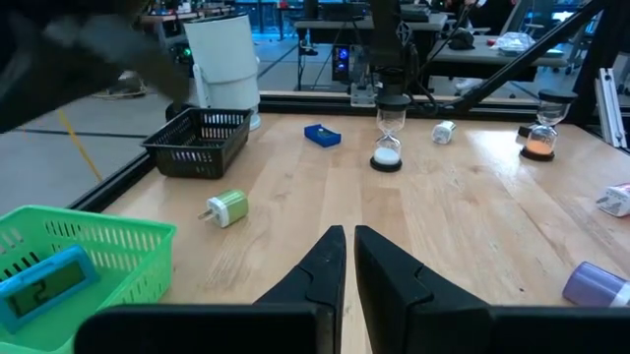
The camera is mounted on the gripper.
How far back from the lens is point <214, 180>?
I'd estimate 427 mm.

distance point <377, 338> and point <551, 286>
274 mm

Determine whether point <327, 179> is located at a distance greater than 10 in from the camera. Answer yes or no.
yes

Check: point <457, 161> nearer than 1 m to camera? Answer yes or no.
yes

